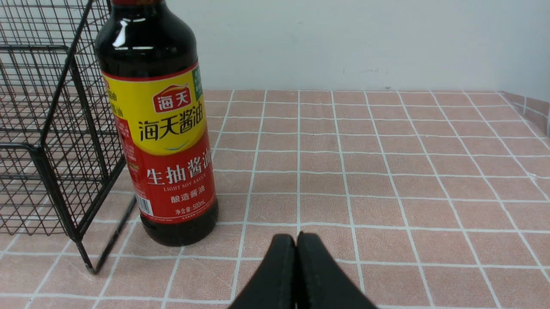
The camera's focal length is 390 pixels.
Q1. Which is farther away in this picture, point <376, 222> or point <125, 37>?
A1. Point <376, 222>.

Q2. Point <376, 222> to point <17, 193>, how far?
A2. 34 centimetres.

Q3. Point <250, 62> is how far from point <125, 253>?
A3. 37 centimetres.

